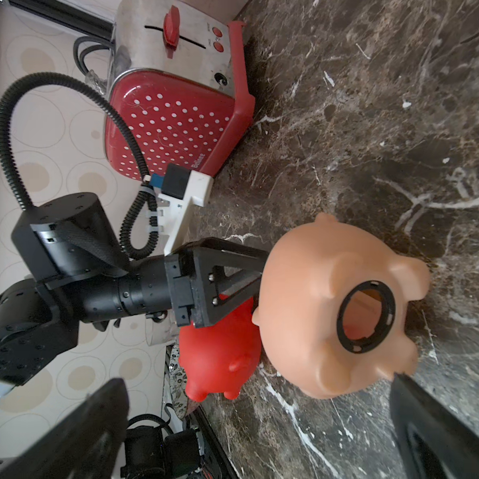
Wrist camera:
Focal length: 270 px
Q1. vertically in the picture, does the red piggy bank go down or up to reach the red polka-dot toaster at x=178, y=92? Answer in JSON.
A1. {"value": "up"}

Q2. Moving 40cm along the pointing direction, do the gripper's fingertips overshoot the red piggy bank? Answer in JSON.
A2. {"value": true}

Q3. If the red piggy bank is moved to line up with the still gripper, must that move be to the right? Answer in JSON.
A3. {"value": true}

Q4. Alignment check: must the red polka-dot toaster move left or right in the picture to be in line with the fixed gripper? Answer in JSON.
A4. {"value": "right"}

